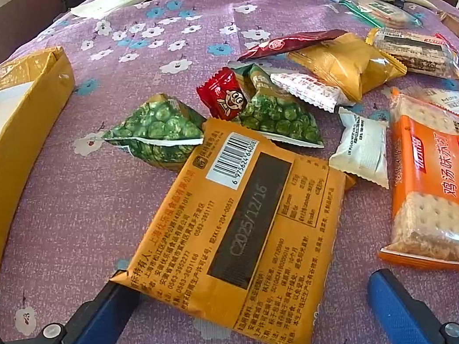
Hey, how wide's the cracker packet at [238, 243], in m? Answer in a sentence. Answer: The real-world width of the cracker packet at [238, 243] is close to 0.07 m.
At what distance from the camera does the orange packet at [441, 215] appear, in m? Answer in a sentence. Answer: The estimated depth of the orange packet at [441, 215] from the camera is 0.11 m.
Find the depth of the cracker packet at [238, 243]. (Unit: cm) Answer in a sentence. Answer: The range from the camera to the cracker packet at [238, 243] is 10 cm.
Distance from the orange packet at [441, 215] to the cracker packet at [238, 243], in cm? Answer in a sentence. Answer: In the real scene, the cracker packet at [238, 243] and the orange packet at [441, 215] are separated by 10 cm, point to point.
